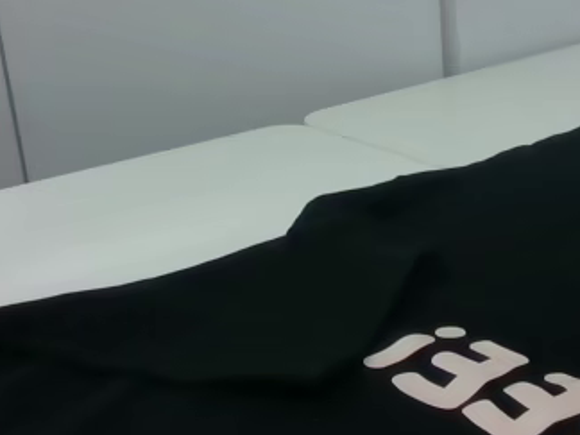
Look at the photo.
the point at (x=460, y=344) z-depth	48.7 cm
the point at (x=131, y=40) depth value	88.7 cm
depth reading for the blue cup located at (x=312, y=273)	not visible
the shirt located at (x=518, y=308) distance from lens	51.7 cm
